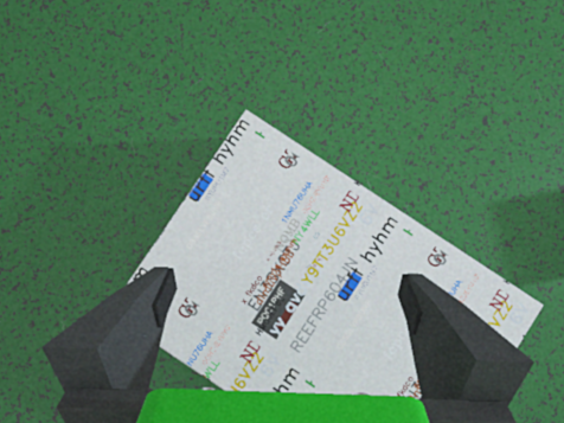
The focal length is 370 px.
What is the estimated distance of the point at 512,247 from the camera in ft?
0.696

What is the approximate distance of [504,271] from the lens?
210mm

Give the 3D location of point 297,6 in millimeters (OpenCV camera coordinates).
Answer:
(10, -121, 227)

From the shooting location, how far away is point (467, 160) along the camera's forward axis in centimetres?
21.8

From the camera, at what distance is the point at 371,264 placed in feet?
0.575

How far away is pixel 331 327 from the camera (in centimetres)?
17.2

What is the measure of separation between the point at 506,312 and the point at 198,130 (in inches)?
7.43

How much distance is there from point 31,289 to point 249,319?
13.2 centimetres

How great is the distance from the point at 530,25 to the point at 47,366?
1.131 feet

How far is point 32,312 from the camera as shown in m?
0.205

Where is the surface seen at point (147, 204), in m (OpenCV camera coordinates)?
(-0.078, -0.004, 0.213)

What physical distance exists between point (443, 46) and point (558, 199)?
0.369 feet

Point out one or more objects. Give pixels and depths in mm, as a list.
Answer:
- book (306, 275): 174 mm

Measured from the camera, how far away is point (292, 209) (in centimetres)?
17.8

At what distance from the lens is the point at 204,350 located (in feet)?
0.557
